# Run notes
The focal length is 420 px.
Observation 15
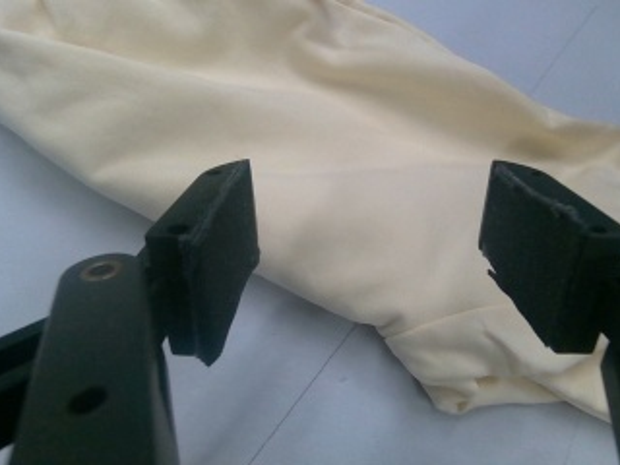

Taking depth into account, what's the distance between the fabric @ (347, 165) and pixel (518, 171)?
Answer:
Straight line: 9.0 centimeters.
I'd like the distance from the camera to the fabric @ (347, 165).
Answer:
18.0 centimeters or so.
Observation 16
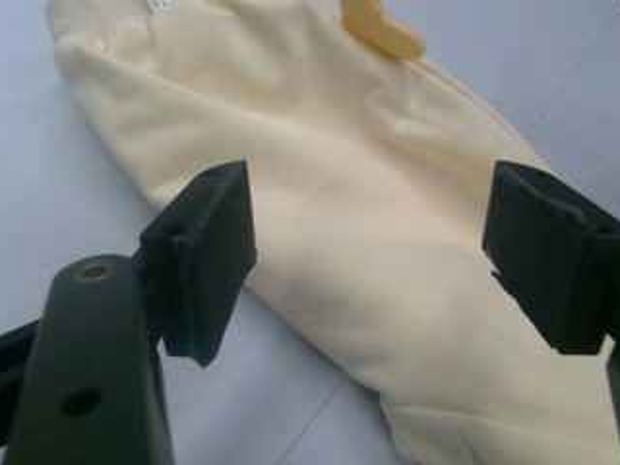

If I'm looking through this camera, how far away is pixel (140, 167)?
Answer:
Maybe 17.2 centimeters.
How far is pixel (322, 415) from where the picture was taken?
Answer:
It's about 15.6 centimeters away.
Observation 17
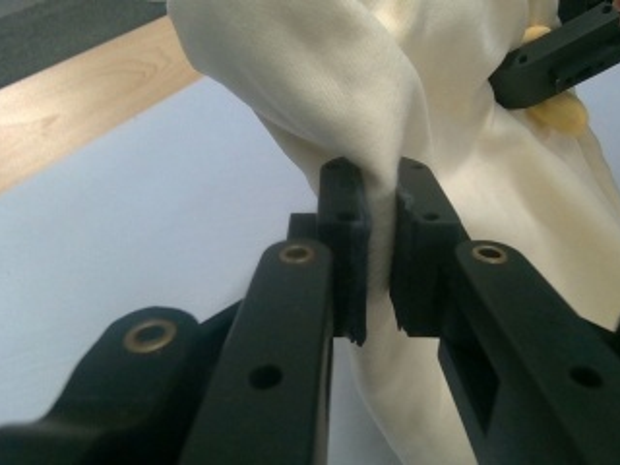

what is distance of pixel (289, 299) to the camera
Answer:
Roughly 6.8 centimeters.
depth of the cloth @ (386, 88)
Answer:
About 10.0 centimeters.
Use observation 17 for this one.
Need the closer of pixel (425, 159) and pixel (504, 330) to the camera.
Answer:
The closer one is pixel (504, 330).
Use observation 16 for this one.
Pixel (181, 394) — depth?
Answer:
About 15.3 centimeters from the camera.
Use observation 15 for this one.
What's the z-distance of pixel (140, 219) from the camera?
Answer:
Somewhere near 17.2 centimeters.
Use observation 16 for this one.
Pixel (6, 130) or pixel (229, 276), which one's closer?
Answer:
Pixel (229, 276) is closest.
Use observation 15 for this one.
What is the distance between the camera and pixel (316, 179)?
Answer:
I'd say 17.2 centimeters.
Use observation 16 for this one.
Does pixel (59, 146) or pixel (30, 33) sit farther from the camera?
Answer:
Probably pixel (30, 33).
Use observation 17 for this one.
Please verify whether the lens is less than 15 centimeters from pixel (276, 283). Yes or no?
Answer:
yes
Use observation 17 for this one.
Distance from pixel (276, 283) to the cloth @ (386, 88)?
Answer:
About 5.7 centimeters.
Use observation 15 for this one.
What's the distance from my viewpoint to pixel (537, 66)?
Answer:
The camera is 28.0 centimeters from pixel (537, 66).
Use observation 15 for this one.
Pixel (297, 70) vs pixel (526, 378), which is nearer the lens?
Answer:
pixel (526, 378)
